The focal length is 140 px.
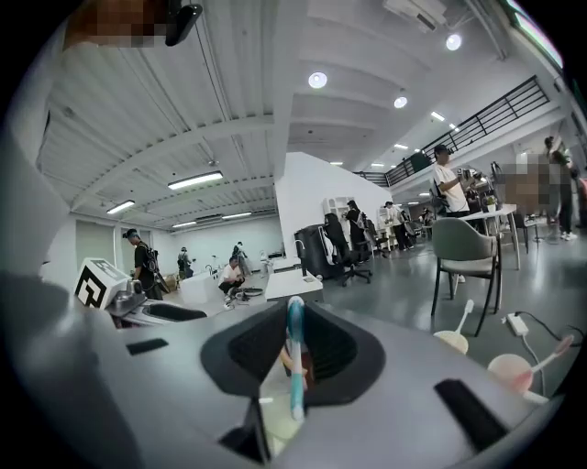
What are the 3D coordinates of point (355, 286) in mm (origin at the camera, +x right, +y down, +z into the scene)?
(872, 776, 1932)

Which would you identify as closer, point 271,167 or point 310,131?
point 271,167

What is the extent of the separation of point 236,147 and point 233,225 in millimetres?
3890

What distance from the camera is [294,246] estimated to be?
9.896ft

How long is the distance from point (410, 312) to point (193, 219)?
627.6 centimetres

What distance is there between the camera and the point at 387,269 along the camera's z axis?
7.508 ft

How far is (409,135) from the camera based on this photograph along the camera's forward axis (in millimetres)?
4489

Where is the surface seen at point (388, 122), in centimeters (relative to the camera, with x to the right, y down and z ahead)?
(421.5, -525.0, 465.7)

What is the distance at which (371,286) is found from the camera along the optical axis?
177.4 centimetres

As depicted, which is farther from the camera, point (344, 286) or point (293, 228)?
point (293, 228)

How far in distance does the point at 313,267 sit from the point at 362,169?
7.286 metres

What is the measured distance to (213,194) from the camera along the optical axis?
332.6 cm

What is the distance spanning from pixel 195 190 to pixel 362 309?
4443mm

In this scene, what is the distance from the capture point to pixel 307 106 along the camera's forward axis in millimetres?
4399

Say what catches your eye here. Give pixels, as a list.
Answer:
- teal toothbrush (293, 357)

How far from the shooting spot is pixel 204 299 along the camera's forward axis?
9.303 feet

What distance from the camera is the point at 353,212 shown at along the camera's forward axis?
3148mm

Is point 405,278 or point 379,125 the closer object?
point 405,278
